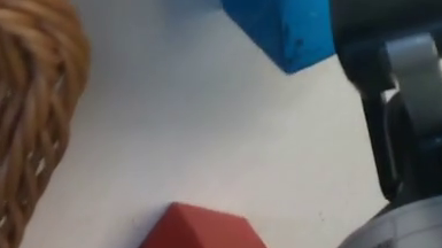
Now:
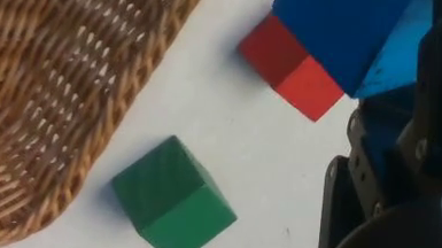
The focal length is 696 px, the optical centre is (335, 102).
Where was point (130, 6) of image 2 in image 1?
out of view
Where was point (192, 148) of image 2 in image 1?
out of view
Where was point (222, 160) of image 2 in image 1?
out of view
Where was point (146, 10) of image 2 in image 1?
out of view
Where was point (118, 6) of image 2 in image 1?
out of view
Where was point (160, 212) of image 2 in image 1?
out of view
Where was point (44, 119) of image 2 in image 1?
out of view
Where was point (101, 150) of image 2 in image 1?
out of view
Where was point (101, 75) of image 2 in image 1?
out of view
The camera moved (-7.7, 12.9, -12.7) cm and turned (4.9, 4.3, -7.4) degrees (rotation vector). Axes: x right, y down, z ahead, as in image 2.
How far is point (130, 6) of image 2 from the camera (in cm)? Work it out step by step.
Match in image 1: out of view, so can't triangulate
Depth by eye ≈ 33.1 cm
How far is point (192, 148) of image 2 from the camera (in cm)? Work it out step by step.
Match in image 1: out of view, so can't triangulate
Depth by eye ≈ 46.9 cm
